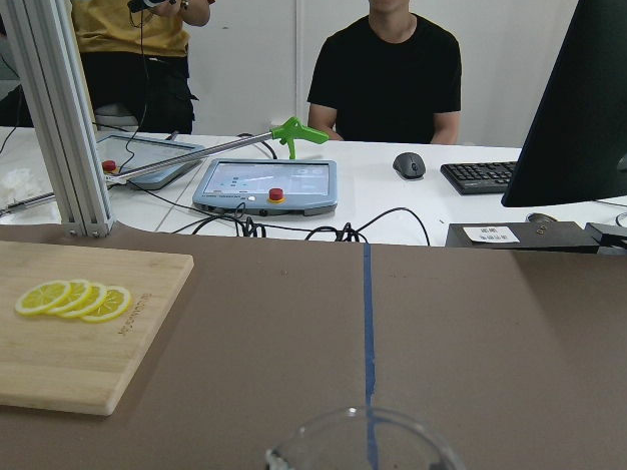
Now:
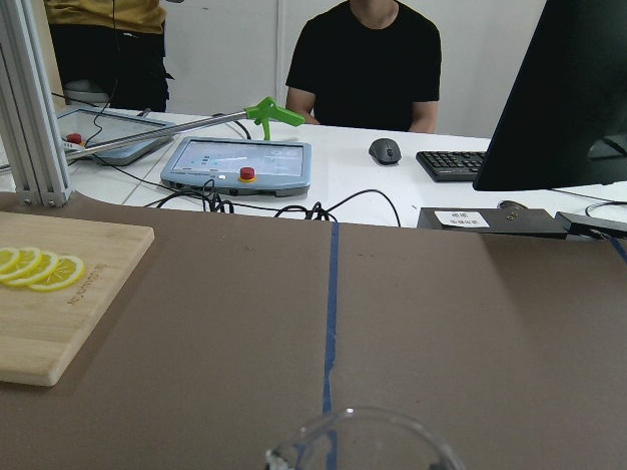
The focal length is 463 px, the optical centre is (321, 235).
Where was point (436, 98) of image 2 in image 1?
[457, 108]
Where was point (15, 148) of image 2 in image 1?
[60, 182]
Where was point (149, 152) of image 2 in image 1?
[180, 175]
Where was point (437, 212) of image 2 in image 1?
[466, 228]
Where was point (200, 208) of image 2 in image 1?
[234, 233]
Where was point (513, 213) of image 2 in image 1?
[542, 227]
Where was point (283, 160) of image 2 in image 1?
[310, 179]
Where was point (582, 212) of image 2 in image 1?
[612, 222]
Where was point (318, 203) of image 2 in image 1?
[347, 224]
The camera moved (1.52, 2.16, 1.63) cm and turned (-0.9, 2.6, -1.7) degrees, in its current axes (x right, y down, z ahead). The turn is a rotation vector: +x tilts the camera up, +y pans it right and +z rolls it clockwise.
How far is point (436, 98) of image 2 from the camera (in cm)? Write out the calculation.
Same point in image 1: (457, 108)
Lens distortion: small
With the camera's turn undone = (457, 108) rotated by (0.9, -2.6, 1.7) degrees = (439, 106)
Shift in y = 106 - 98 = 8 px, too small to triangulate
Estimated depth ≈ 149.6 cm
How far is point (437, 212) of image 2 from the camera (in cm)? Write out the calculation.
Same point in image 1: (466, 228)
Lens distortion: small
With the camera's turn undone = (466, 228) rotated by (0.9, -2.6, 1.7) degrees = (444, 225)
Shift in y = 225 - 212 = 13 px
Pixels from centre = 225 - 235 = -10 px
Depth = (focal length * move down - pixels from centre * move ahead) / shift = (463 * 2.16 - (-10) * 1.63) / 13 = (1000.08 - (-16.3)) / 13 = 1016.38 / 13 = 78.2 cm
